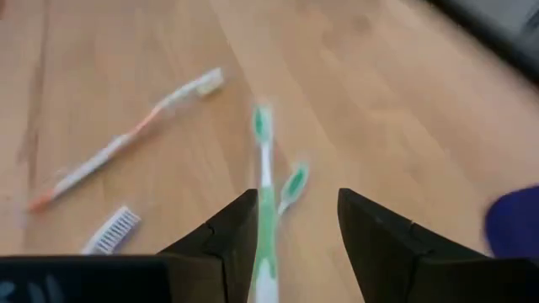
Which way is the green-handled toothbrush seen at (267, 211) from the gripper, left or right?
The answer is left.
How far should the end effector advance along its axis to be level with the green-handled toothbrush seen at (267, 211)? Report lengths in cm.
7.8 centimeters forward.
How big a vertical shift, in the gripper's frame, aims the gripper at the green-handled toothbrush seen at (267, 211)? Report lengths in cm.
That's 5.6 centimeters down, gripper frame.
